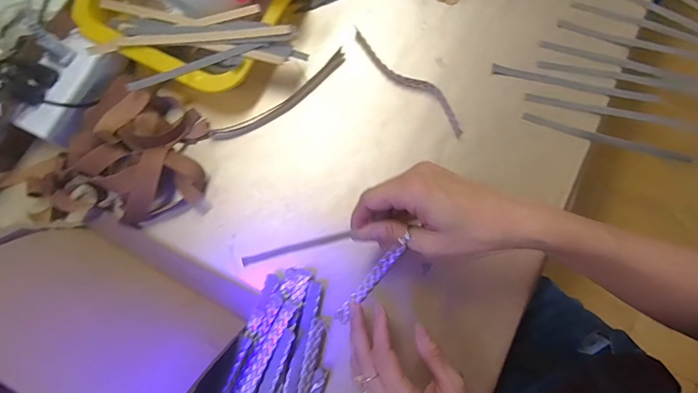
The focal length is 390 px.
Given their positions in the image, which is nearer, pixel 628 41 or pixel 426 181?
pixel 426 181

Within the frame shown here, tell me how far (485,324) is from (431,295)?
0.185 feet

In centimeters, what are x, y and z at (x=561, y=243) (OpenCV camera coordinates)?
(15.1, 3.4, 27.8)

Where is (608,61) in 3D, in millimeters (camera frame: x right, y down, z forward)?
(279, -146, 422)

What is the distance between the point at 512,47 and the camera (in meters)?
0.426

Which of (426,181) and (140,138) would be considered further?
(140,138)

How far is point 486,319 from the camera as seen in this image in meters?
0.374

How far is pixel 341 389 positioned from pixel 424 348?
9.5 centimetres

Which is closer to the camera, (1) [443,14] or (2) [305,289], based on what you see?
(2) [305,289]

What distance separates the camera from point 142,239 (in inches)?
15.08

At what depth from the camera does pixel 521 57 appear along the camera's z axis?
423 millimetres

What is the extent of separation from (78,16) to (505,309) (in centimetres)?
51.3

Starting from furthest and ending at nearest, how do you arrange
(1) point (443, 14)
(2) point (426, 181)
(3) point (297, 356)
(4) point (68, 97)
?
1. (1) point (443, 14)
2. (4) point (68, 97)
3. (3) point (297, 356)
4. (2) point (426, 181)

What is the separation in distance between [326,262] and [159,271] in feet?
0.517

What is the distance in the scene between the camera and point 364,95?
42.0cm

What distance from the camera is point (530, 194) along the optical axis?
40.0cm

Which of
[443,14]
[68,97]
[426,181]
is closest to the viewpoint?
[426,181]

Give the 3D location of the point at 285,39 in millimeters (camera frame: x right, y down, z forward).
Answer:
(-63, -154, 383)

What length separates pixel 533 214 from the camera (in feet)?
0.921

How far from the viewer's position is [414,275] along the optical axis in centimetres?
38.2

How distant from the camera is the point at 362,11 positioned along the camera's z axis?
441 millimetres

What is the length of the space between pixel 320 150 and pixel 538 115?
0.761 feet

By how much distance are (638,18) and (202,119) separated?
491mm
